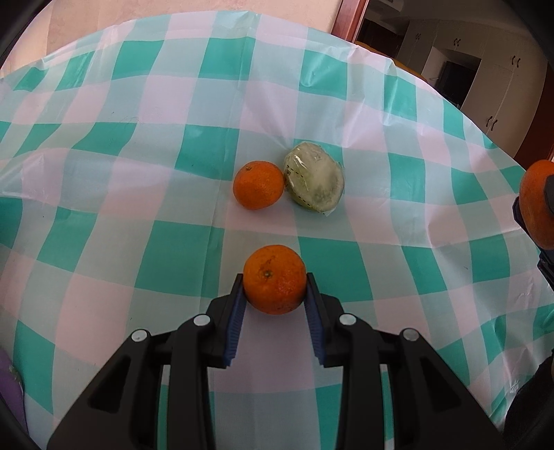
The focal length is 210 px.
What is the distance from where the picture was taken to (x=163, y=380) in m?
0.085

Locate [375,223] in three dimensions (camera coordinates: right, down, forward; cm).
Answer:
(10.2, -0.5, 20.3)

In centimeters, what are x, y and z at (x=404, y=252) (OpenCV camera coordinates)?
(13.1, 2.5, 18.8)

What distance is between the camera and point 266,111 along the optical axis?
199mm

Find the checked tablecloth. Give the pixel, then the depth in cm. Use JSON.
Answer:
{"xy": [138, 208], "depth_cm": 15.0}

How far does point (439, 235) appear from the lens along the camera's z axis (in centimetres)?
20.7

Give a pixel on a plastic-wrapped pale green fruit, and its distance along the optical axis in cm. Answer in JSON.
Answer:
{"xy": [314, 182], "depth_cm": 17.6}

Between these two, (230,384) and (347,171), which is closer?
(230,384)

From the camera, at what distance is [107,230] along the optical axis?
0.130 metres

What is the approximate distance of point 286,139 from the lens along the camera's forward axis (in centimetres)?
21.1

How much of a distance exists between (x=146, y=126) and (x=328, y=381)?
0.268 m

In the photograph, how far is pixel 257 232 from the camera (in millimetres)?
163

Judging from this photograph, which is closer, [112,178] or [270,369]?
[270,369]

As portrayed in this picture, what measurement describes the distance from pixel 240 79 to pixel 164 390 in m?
0.268

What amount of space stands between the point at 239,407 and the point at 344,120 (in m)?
0.272

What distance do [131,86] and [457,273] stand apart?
0.434m

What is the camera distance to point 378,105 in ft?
0.688

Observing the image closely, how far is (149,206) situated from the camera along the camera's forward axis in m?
0.154

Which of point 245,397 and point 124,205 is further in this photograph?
point 124,205
